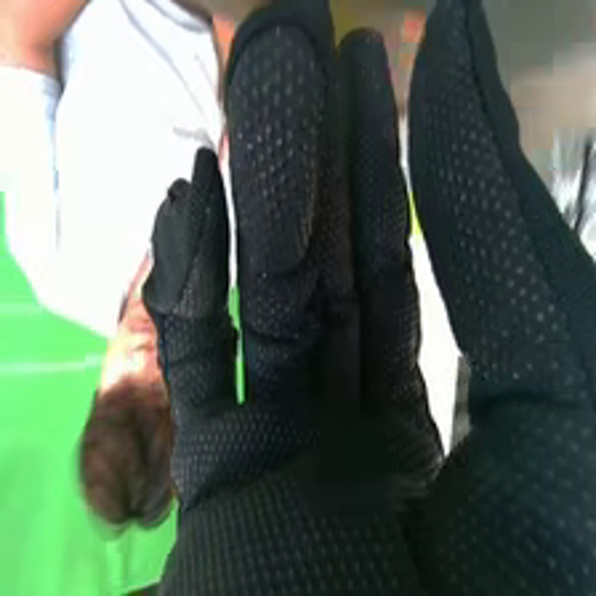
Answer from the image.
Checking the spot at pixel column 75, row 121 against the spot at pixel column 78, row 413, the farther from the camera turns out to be the spot at pixel column 78, row 413.
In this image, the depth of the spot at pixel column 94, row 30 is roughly 21.3 inches.
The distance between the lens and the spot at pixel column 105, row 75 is 21.7 inches.
